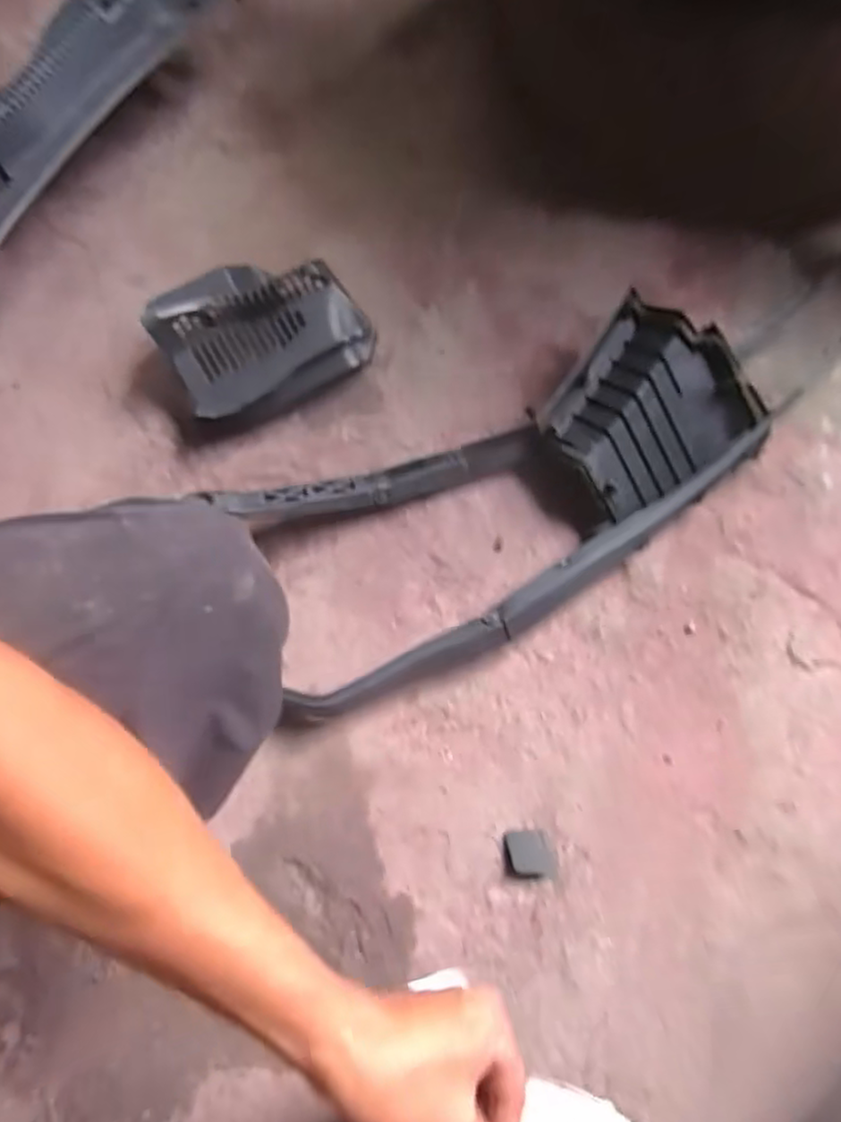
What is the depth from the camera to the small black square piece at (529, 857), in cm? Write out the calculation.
Opposite edges: (503, 855), (555, 855)
Actual size across the line of sight ≈ 4.3 cm
Size in the image = 555 - 503 = 52 px
Focal length ≈ 690 px
Depth = focal length · actual size / size in the image = 690 · 4.3 / 52 = 57.1 cm
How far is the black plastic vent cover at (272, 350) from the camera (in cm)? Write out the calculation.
Opposite edges: (175, 374), (345, 290)
Actual size across the line of sight ≈ 18.6 cm
Size in the image = √((345 - 175)² + (374 - 290)²) = 190 px
Depth = focal length · actual size / size in the image = 690 · 18.6 / 190 = 67.5 cm
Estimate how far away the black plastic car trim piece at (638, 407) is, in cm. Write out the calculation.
Opposite edges: (564, 461), (723, 338)
Actual size across the line of sight ≈ 18.6 cm
Size in the image = √((723 - 564)² + (461 - 338)²) = 201 px
Depth = focal length · actual size / size in the image = 690 · 18.6 / 201 = 63.9 cm
